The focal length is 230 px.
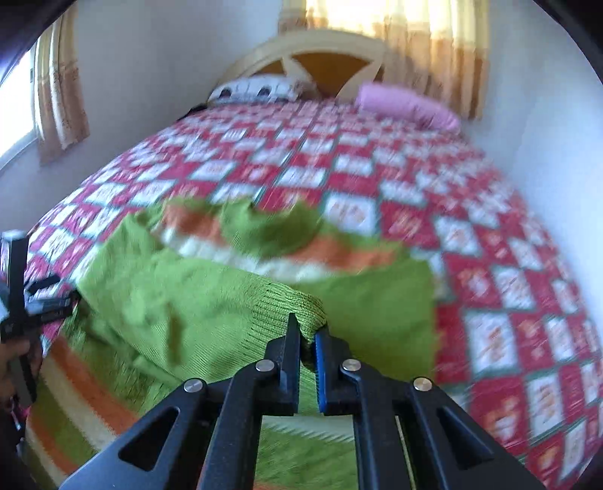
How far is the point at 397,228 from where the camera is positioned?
314 millimetres

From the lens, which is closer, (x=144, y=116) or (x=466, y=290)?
(x=466, y=290)

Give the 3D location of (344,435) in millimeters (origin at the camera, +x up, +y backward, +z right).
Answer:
(-123, -129, 29)

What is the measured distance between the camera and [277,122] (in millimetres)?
719

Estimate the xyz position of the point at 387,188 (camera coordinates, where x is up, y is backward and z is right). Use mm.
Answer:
(134, -394, 156)

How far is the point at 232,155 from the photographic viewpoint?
483 millimetres

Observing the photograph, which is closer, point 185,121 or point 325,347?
point 325,347

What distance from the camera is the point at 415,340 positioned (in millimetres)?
174

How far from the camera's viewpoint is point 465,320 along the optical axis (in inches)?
8.12

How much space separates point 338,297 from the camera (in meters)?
0.210

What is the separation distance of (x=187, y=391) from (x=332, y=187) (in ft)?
1.221

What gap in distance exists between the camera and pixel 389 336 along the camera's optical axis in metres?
0.179

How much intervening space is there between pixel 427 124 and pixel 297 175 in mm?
897

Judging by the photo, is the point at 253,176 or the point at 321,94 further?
the point at 321,94

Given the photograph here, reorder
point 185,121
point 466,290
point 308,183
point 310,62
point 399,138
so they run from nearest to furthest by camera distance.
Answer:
point 466,290 < point 308,183 < point 399,138 < point 185,121 < point 310,62

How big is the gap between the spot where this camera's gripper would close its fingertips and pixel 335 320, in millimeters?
71

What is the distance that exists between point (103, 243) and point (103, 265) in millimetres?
54

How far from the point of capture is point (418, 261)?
23.1 cm

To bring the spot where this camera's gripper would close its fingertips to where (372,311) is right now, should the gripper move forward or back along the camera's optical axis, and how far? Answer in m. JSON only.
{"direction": "forward", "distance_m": 0.069}

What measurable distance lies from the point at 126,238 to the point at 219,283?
20.6 cm

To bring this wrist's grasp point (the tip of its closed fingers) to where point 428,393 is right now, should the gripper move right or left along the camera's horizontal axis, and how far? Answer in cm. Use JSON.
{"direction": "right", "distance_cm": 3.8}

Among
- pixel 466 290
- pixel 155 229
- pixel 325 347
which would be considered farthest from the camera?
pixel 155 229

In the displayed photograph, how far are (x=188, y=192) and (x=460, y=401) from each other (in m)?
0.472

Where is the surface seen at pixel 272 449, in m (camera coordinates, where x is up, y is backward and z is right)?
(-0.131, -0.121, -0.021)

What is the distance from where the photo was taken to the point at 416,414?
51 mm

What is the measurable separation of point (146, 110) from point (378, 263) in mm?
1992

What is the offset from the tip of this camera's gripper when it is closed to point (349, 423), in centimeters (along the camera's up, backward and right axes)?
(-8.0, -0.6, 3.2)
